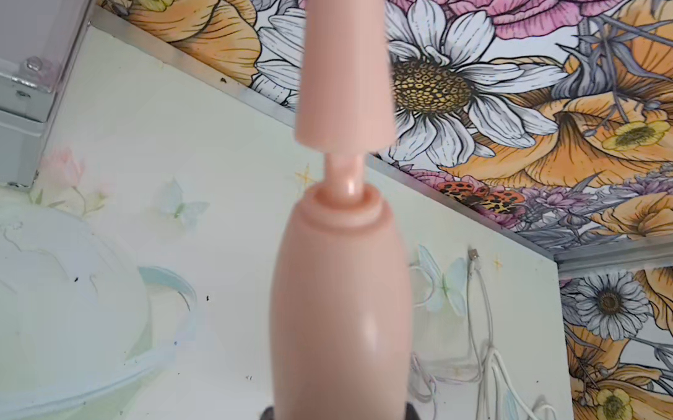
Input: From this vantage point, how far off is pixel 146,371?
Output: Close to 33.7 centimeters.
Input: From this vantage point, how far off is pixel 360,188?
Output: Close to 6.5 centimeters.
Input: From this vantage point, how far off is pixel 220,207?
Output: Close to 40.7 centimeters.
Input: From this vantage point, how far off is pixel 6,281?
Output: Close to 29.6 centimeters.
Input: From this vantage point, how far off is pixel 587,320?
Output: Close to 79.7 centimeters.
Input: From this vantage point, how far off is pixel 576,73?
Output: Close to 39.9 centimeters.
